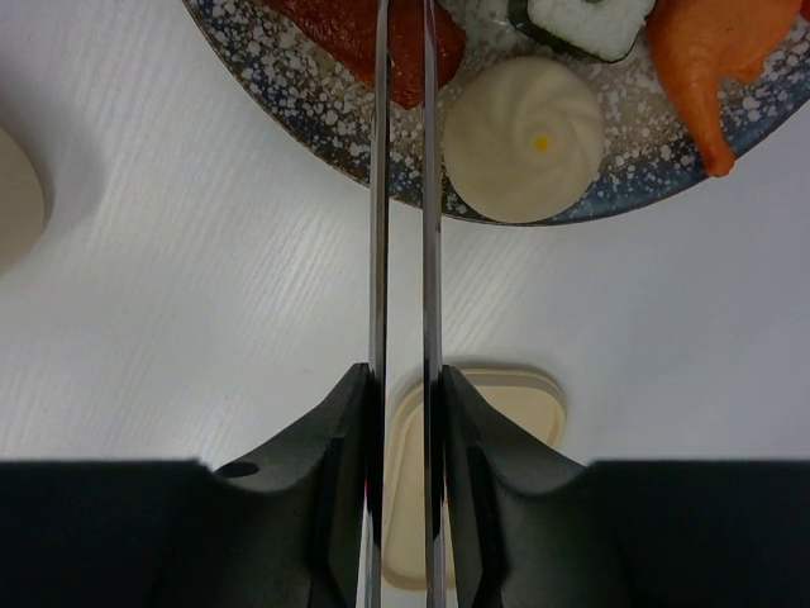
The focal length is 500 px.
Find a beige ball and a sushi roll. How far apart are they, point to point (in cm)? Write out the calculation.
Beige ball: pixel (527, 139), depth ≈ 16.4 cm
Sushi roll: pixel (582, 19), depth ≈ 16.2 cm
Offset across the image ≈ 4.4 cm
Depth offset = 16.4 − 16.2 = 0.2 cm
Total distance = √(offset across the image² + depth offset²) = √(4.4² + 0.2²) = 4.4 cm
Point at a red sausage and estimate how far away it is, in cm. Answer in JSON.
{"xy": [342, 25], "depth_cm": 16.2}
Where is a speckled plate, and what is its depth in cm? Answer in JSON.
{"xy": [317, 101], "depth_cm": 18.3}
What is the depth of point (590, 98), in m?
0.169
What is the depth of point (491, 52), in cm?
18.6
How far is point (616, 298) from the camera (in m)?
0.254
